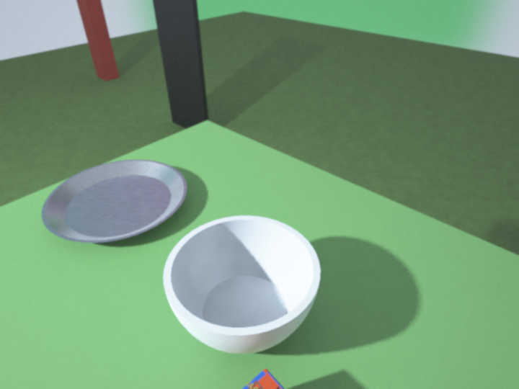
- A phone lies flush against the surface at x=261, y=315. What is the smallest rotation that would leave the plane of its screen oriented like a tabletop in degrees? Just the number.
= 0
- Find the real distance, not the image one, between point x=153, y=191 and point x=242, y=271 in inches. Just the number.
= 6.5
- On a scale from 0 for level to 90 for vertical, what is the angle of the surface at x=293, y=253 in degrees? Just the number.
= 77
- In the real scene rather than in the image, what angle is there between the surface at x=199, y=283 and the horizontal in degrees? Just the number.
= 61
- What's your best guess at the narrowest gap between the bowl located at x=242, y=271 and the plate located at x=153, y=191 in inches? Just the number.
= 3.1
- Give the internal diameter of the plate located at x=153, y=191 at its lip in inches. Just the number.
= 5.6
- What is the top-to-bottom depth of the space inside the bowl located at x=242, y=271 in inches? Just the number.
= 1.9
